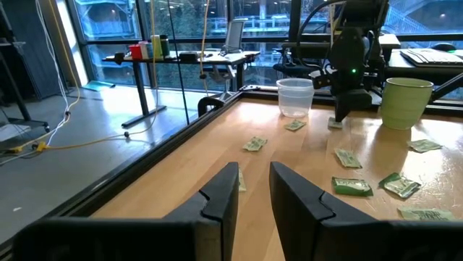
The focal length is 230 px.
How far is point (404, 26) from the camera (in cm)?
256.6
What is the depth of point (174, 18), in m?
3.308
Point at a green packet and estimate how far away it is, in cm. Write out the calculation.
Pixel: (351, 187)
Endpoints: (333, 185), (371, 188)
Apparent span = √((371 - 333)² + (188 - 185)²) = 38 px
Real span ≈ 5.4 cm
Distance from the camera = focal length · real span / apparent span = 230 · 5.4 / 38 = 32.7 cm
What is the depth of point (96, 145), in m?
2.528
